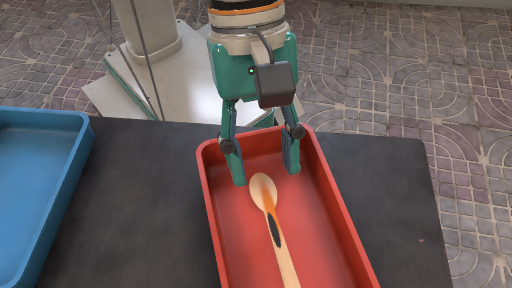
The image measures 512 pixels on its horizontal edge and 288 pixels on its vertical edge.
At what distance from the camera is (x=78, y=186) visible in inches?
18.15

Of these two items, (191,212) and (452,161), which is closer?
(191,212)

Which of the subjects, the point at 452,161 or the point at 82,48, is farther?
the point at 82,48

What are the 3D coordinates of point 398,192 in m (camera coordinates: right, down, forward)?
(0.169, 0.058, 0.455)

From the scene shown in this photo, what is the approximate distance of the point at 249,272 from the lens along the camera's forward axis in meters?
0.40

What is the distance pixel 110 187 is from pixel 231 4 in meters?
0.28

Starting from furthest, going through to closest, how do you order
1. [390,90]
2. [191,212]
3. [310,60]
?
[310,60]
[390,90]
[191,212]

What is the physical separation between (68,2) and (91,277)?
168.0 cm

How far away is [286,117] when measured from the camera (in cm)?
36.7

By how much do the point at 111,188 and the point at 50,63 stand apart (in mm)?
1269

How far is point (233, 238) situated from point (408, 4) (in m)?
1.64

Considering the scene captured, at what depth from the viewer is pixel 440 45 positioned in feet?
5.08

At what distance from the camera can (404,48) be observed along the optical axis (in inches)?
60.55

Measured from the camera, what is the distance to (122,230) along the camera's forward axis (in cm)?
42.8

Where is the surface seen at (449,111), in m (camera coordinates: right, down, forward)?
(0.681, -0.114, 1.347)

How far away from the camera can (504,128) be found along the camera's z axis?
4.273 feet

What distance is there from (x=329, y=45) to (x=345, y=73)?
0.543ft

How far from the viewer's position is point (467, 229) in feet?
3.59

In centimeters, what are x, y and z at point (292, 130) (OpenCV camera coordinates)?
(3.5, -1.3, 37.0)

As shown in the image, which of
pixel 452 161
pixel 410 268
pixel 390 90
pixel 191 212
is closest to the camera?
pixel 410 268

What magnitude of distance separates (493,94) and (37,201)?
148.6cm

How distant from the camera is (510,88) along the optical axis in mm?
1409

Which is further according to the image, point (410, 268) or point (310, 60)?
point (310, 60)
